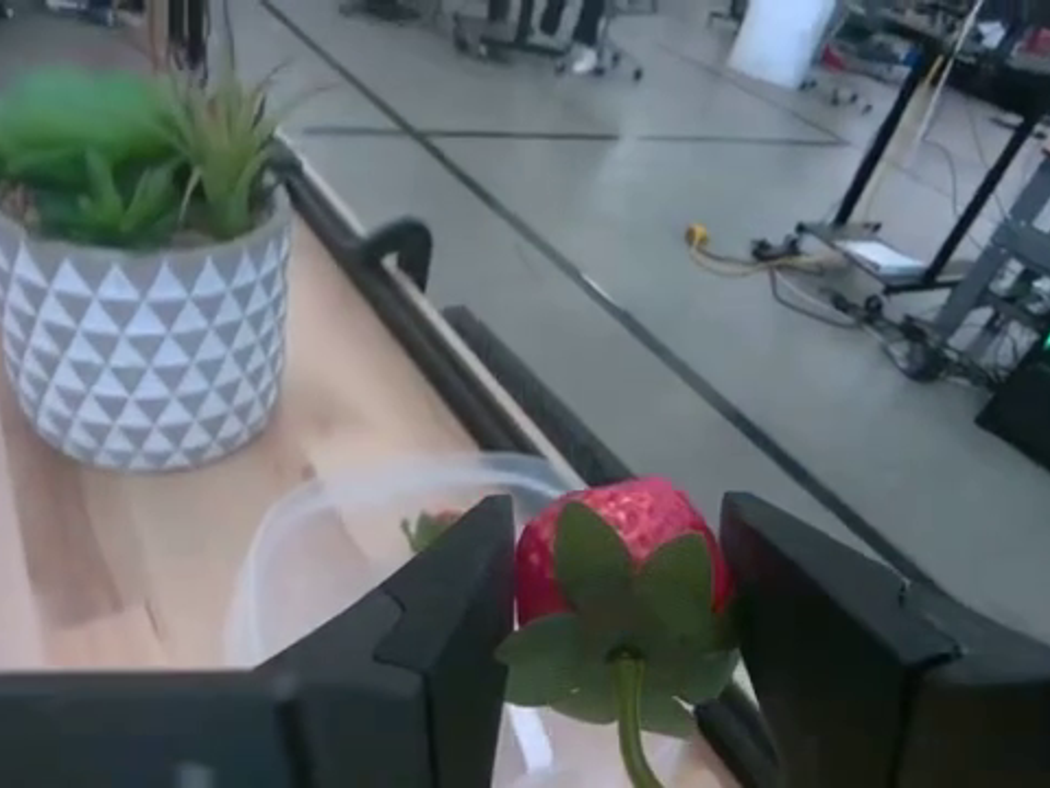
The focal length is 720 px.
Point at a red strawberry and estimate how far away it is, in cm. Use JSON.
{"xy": [644, 506], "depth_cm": 10.1}
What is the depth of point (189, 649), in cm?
29.3
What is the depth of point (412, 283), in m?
0.542
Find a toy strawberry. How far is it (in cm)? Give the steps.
Location: (615, 655)
Edge pixels: (557, 708), (692, 506)
Size in pixels = sqrt((692 - 557)**2 + (708 - 506)**2) = 243 px
Actual size ~ 3.4 cm
Distance from the camera = focal length * actual size / size in pixels = 720 * 3.4 / 243 = 10.1 cm
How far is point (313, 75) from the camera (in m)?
3.489
